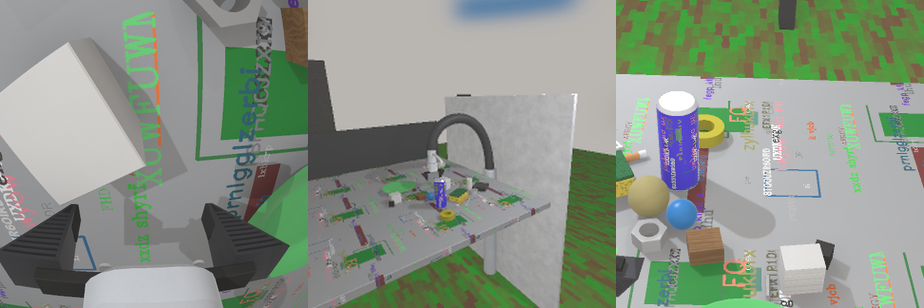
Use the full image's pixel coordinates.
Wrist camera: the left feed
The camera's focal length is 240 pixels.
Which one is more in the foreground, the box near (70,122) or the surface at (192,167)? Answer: The box near (70,122).
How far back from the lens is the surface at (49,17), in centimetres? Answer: 11.3 centimetres.
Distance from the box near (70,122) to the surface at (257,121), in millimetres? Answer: 130 millimetres.
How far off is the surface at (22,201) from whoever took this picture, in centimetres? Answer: 17.6 centimetres.
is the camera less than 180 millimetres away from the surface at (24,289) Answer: No.
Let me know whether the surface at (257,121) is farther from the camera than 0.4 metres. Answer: No.
